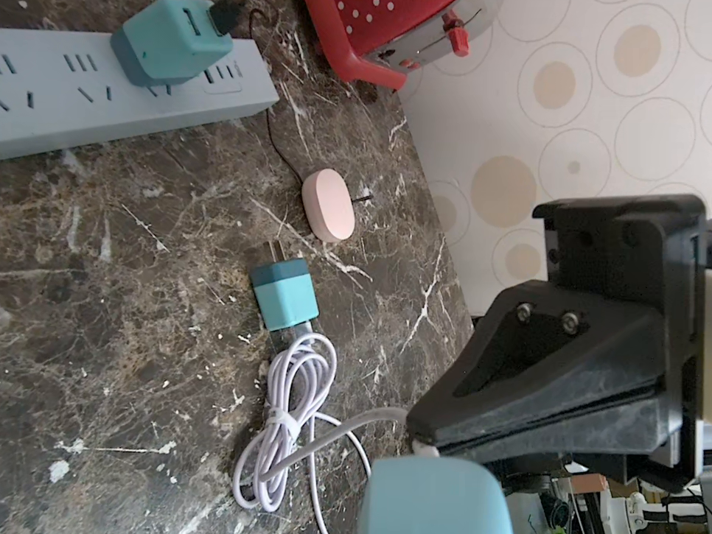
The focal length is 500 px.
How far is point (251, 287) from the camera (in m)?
0.365
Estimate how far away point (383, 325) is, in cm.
53.8
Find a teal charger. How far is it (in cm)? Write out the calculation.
Position in the image: (167, 40)
Edge pixels: (126, 73), (211, 13)
Apparent size = sqrt((211 - 126)**2 + (73 - 13)**2) = 104 px
Real size ~ 5.4 cm
Distance = focal length * real size / apparent size = 500 * 5.4 / 104 = 26.0 cm
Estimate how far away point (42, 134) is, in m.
0.221
